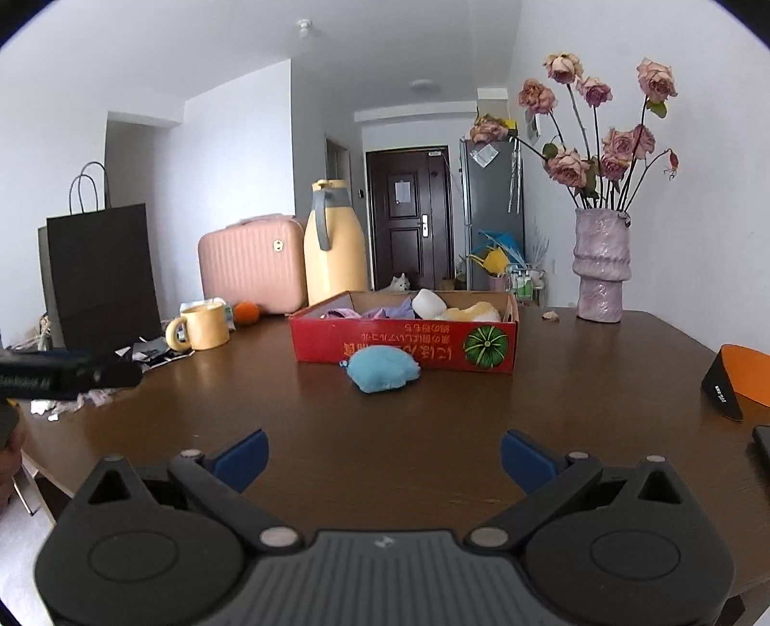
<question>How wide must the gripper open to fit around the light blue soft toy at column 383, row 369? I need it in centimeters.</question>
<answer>Roughly 8.5 cm</answer>
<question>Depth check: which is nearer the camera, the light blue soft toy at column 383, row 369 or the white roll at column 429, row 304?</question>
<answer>The light blue soft toy</answer>
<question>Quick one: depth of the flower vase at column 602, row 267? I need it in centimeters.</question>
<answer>Roughly 61.7 cm</answer>
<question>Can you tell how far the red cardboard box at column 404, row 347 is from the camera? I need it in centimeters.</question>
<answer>Roughly 47.8 cm</answer>
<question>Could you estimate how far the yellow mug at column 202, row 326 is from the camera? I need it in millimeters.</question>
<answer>Roughly 623 mm</answer>
